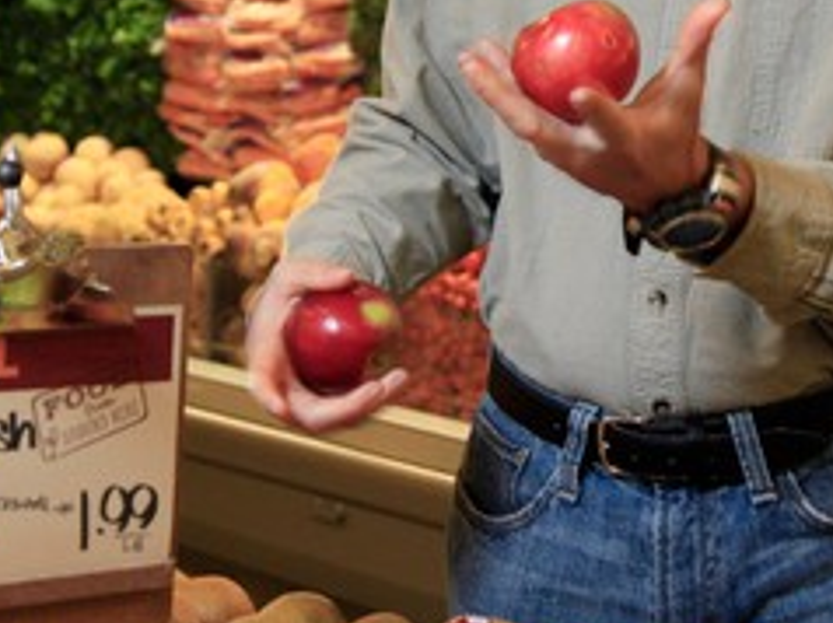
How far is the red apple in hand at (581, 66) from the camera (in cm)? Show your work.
Edge pixels: (509, 60), (640, 60)
Real size ≈ 9.0 cm
Size in pixels = 640 - 509 = 131 px
Focal length ≈ 2570 px
Distance from the camera = focal length * real size / size in pixels = 2570 * 9.0 / 131 = 176.6 cm
